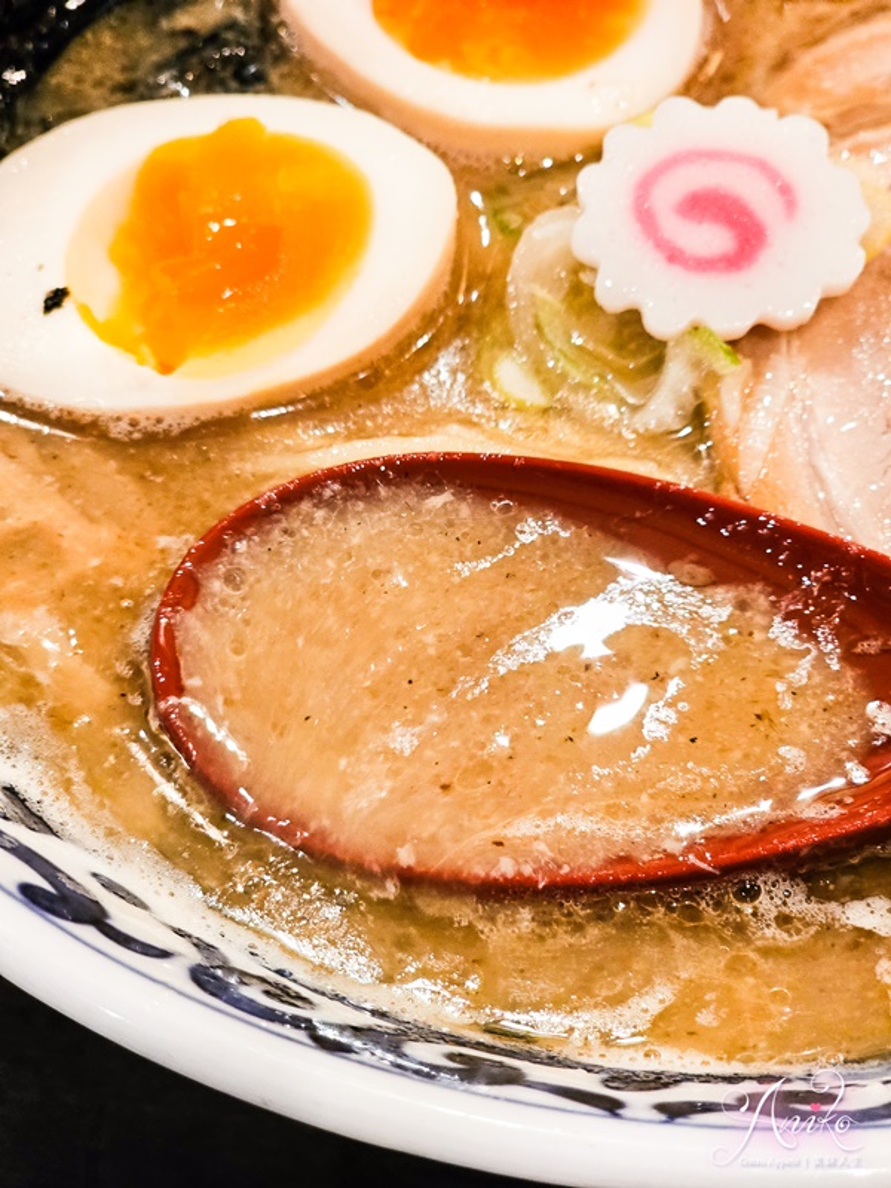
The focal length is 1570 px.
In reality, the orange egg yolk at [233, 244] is 0.03 m wide.
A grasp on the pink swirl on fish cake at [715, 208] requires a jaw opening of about 0.02 m.
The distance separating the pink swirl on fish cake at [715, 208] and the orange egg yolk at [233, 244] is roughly 0.06 m.
